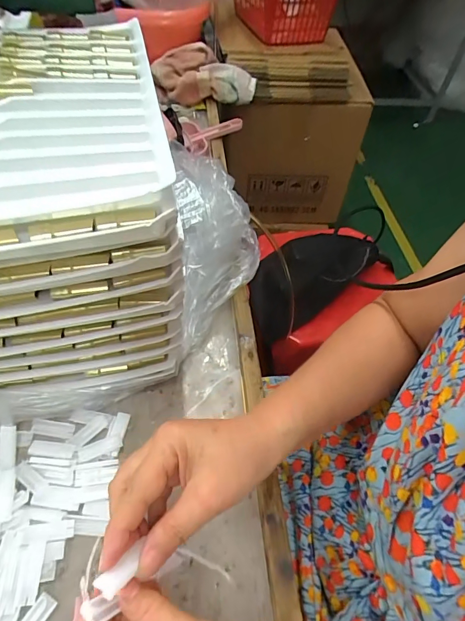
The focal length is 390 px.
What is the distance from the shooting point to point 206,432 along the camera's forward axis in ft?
0.84

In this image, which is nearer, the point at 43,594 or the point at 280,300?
the point at 43,594

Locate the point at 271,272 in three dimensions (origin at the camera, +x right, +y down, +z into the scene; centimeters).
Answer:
(6.9, -6.7, 68.2)

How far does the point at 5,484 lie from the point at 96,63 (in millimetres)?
389

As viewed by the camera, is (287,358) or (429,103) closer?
(287,358)

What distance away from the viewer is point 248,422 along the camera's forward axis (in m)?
0.27

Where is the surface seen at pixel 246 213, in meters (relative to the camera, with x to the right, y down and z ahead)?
(0.017, -0.118, 0.474)

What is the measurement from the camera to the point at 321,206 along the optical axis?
1010 mm

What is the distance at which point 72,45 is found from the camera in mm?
386

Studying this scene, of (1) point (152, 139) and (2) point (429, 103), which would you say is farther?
(2) point (429, 103)

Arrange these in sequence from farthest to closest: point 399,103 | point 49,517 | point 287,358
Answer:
point 399,103, point 287,358, point 49,517

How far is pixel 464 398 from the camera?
22.1 centimetres

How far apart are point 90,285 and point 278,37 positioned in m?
0.75

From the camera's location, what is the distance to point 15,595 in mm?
297

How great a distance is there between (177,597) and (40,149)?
14.17 inches

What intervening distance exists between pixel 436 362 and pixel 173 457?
205 millimetres

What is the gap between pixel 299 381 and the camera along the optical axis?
0.33m

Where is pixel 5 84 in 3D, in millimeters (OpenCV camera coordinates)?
(-190, -189, 325)

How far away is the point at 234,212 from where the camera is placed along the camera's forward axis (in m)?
0.45

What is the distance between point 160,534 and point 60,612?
14.7cm

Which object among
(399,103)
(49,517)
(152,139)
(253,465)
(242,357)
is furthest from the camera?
(399,103)

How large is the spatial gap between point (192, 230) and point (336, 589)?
38.2 cm

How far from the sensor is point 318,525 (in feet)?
1.25
